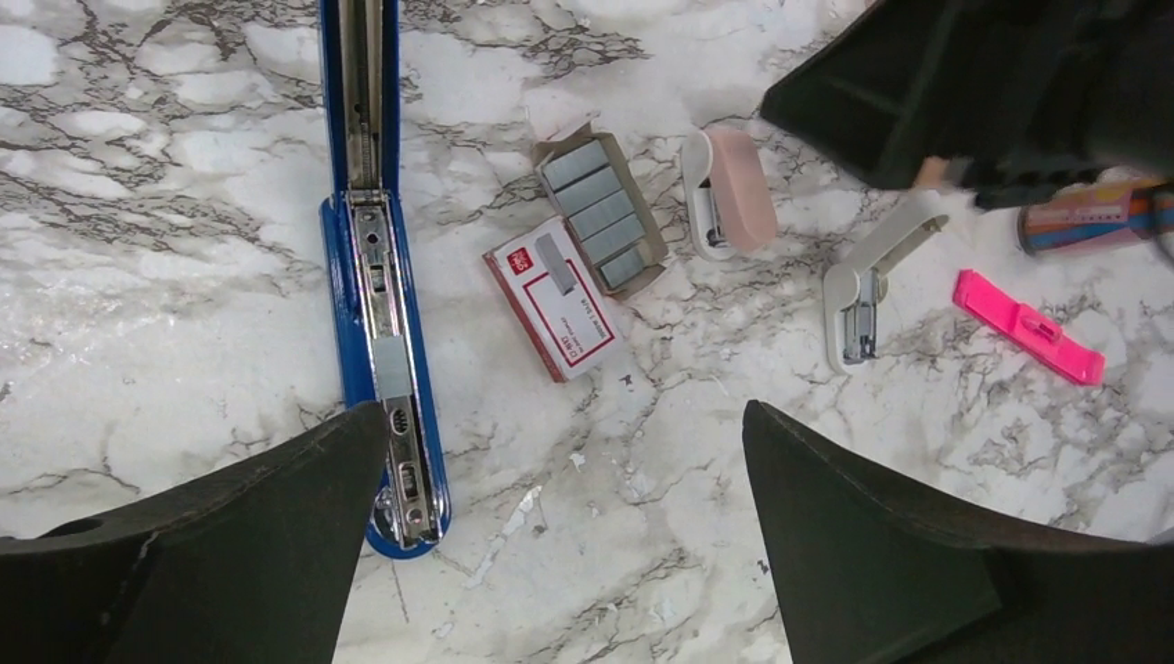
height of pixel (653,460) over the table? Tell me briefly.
It's 0cm up.
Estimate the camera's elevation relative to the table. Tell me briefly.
The camera is at 27cm.
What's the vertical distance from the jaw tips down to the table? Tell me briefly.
The tips are 13cm up.
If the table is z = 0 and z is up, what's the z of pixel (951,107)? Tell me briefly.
It's 15cm up.
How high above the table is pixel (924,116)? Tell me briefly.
It's 15cm up.
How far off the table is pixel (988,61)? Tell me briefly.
It's 16cm up.
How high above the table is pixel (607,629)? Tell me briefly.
Its height is 0cm.
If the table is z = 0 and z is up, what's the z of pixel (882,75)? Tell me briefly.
It's 13cm up.
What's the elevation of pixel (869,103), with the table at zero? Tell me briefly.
It's 12cm up.
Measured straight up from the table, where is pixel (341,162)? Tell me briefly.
Its height is 4cm.
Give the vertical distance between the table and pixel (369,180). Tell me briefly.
Its height is 3cm.
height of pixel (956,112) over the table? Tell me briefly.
Its height is 15cm.
